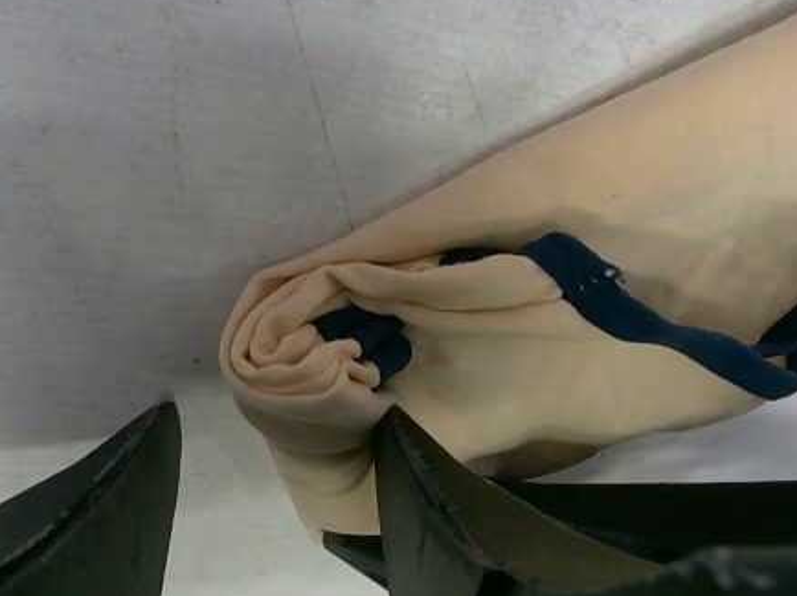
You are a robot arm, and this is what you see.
State the distance between the gripper fingertips and the small tan soft-cloth underwear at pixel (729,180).
A) 6.1 cm
B) 10.2 cm
Answer: B)
